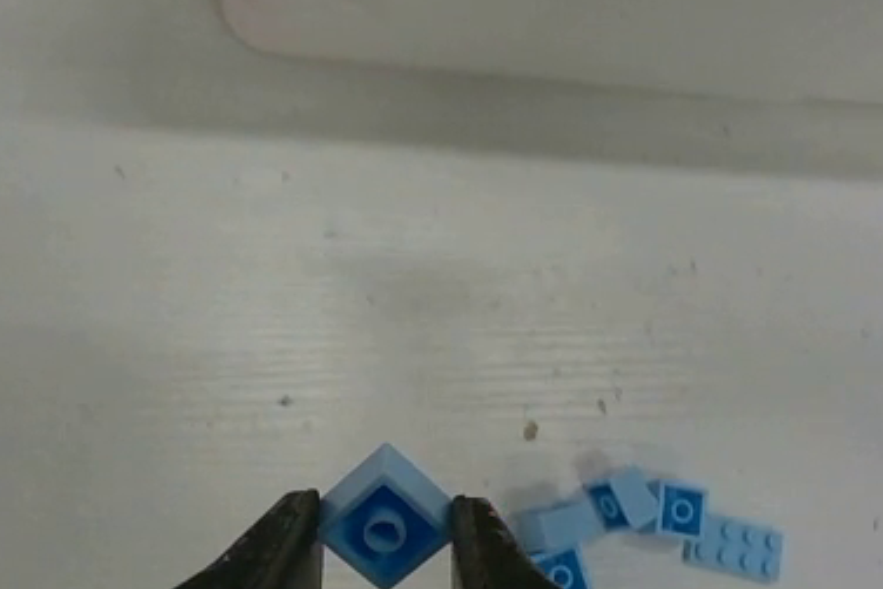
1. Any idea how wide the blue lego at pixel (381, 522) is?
2 cm wide.
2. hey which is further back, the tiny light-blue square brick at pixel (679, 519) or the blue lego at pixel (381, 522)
It would be the tiny light-blue square brick.
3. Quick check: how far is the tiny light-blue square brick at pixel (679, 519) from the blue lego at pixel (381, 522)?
I get 14 cm.
